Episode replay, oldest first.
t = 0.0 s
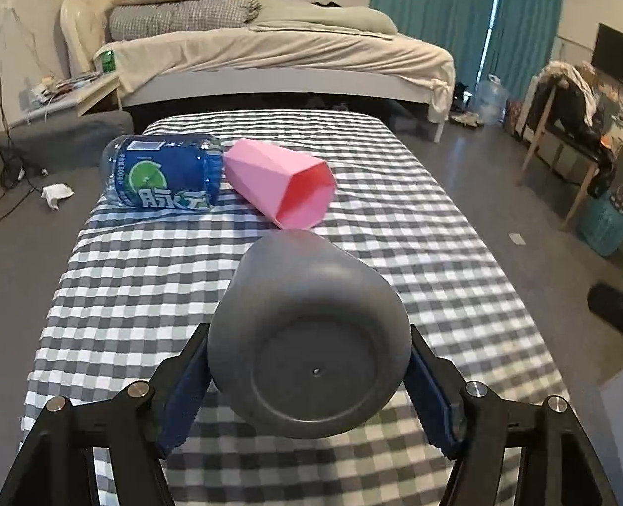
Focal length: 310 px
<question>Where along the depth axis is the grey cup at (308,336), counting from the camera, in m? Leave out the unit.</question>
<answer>0.086</answer>
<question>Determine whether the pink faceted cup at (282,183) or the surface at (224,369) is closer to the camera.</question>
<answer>surface at (224,369)</answer>
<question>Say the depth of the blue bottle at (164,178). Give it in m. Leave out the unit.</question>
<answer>0.231</answer>
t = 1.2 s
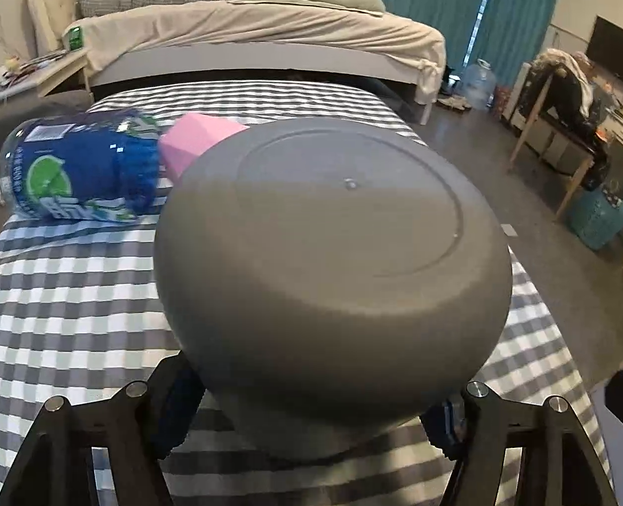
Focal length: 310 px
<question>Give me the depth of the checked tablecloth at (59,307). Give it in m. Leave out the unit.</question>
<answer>0.121</answer>
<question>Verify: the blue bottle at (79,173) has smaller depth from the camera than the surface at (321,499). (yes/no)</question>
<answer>No</answer>
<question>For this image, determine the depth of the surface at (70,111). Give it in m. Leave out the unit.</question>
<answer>0.516</answer>
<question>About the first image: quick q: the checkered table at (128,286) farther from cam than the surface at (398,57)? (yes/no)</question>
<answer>No</answer>
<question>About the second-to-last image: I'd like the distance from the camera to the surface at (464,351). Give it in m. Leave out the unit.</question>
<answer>0.188</answer>
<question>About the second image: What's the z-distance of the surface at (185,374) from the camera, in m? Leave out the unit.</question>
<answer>0.080</answer>
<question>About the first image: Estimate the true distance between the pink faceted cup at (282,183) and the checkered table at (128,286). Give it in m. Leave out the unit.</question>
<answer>0.142</answer>
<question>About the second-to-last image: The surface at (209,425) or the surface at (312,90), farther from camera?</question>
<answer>surface at (312,90)</answer>
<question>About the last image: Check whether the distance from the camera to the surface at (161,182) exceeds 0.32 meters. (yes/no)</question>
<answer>No</answer>
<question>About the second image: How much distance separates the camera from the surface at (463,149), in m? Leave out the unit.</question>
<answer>1.542</answer>
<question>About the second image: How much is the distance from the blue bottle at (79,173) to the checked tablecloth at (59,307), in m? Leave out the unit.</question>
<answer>0.073</answer>
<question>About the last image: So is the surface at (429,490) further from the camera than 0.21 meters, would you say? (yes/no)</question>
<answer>No</answer>
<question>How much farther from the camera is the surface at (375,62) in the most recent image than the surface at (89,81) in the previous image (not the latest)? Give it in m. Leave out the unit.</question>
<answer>0.394</answer>
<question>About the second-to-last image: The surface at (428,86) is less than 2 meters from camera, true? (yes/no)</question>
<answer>Yes</answer>
